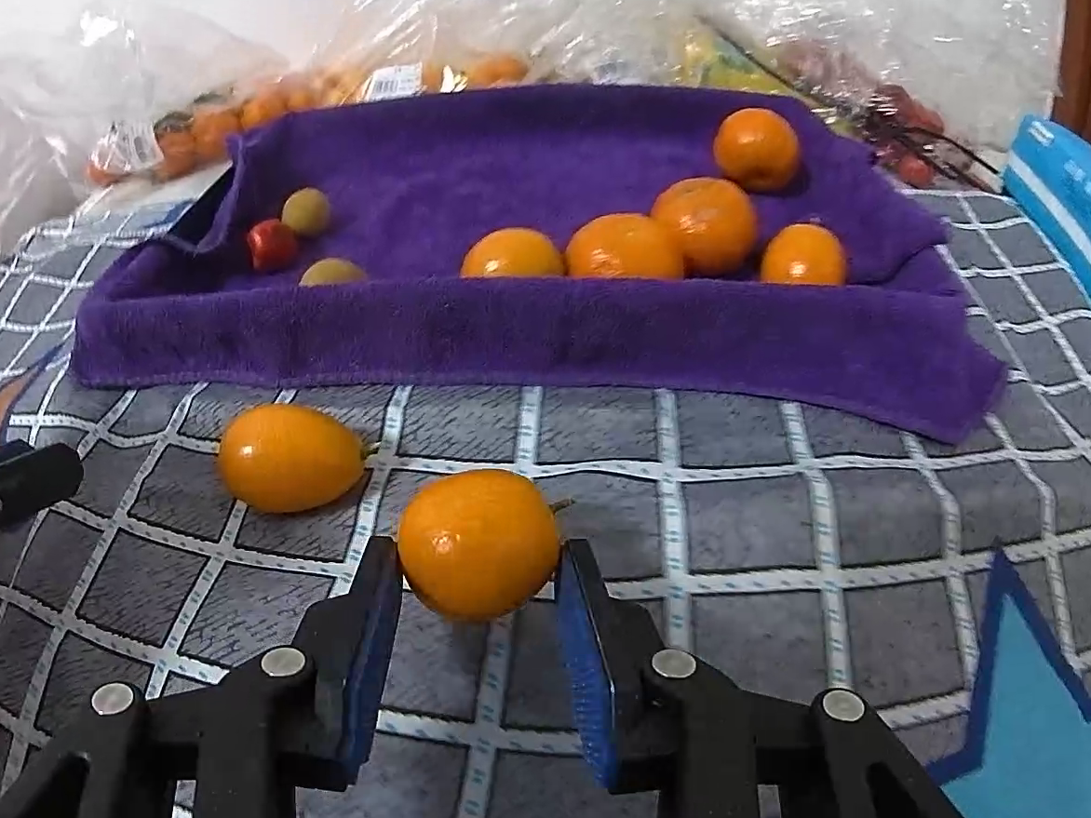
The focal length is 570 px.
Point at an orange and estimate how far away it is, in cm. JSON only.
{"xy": [619, 244], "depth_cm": 17.9}
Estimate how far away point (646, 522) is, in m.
0.14
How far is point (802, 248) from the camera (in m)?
0.17
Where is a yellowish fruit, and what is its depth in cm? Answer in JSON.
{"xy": [283, 458], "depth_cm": 14.9}
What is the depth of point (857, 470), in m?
0.14
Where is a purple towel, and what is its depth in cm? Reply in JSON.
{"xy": [418, 177], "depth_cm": 29.8}
